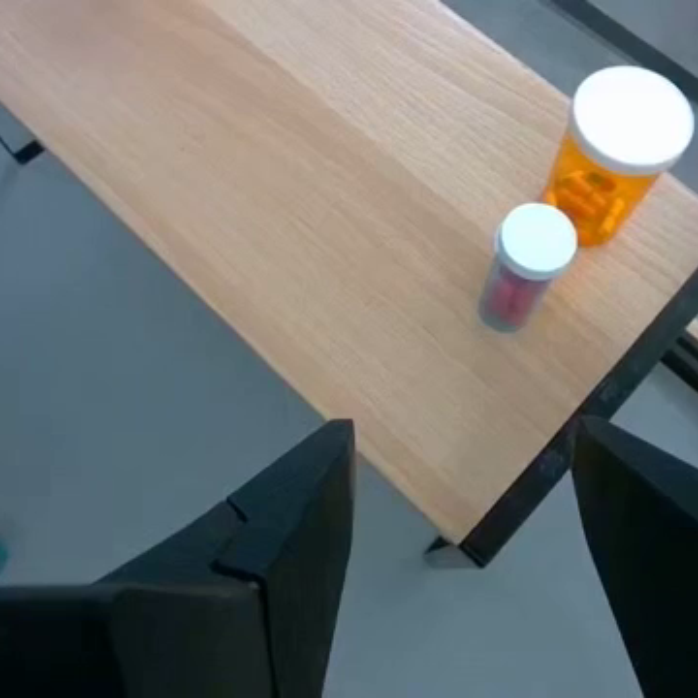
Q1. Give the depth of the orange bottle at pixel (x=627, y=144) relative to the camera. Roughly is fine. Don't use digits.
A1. Twenty-two centimetres.

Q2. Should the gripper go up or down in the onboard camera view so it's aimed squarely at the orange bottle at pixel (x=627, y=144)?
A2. Up.

